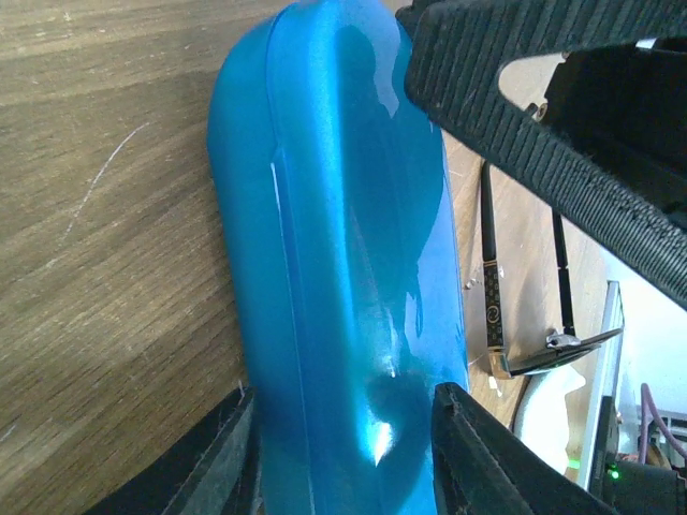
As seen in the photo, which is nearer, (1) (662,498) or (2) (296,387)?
(2) (296,387)

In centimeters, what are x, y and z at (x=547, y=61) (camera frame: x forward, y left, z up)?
(35.7, -17.6, 17.2)

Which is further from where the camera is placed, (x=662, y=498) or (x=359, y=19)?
(x=662, y=498)

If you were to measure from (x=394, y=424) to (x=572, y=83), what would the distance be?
11.3 centimetres

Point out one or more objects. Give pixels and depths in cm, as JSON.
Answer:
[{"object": "blue case", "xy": [332, 246], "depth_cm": 8.0}]

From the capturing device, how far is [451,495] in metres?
0.08

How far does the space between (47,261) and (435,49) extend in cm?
7.6

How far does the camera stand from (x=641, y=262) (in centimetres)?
7.5

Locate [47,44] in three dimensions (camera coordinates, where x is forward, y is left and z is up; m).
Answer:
(0.074, 0.052, 0.038)

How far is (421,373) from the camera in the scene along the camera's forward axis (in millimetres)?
99

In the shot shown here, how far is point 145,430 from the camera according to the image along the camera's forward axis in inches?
3.32

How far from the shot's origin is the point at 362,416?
84mm

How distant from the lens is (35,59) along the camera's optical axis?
0.07 meters

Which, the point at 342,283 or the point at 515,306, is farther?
the point at 515,306

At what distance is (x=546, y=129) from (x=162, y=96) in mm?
77

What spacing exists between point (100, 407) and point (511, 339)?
233mm

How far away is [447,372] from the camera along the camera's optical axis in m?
0.11

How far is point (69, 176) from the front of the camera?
7.5cm
